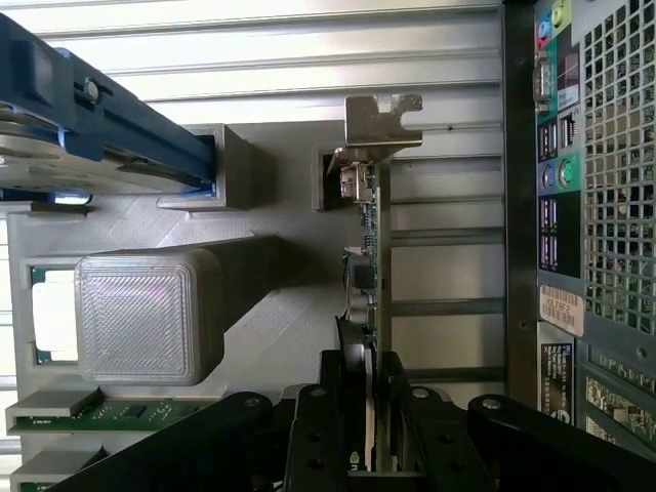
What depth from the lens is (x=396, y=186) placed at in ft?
0.74

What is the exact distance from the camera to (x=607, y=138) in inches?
5.81

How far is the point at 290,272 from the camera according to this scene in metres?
0.23

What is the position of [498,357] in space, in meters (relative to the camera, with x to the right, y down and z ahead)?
(0.097, 0.061, 0.228)

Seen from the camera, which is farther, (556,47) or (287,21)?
(287,21)

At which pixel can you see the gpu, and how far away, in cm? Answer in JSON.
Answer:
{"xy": [376, 257], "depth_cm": 14.8}

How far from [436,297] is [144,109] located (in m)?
0.17

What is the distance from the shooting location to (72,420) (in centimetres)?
21.1

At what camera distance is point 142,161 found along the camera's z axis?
0.13 m

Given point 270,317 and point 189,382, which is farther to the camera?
point 270,317

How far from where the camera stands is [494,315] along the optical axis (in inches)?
8.94

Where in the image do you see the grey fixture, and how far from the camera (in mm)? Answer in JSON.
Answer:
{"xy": [277, 318], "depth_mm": 228}

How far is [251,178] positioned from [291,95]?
52 millimetres

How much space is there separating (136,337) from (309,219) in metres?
0.15

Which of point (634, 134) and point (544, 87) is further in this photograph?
point (544, 87)

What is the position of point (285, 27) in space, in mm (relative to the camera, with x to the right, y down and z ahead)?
(-23, -125, 224)

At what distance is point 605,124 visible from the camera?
0.487 feet

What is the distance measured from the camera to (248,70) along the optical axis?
0.23m

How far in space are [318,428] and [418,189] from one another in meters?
0.17
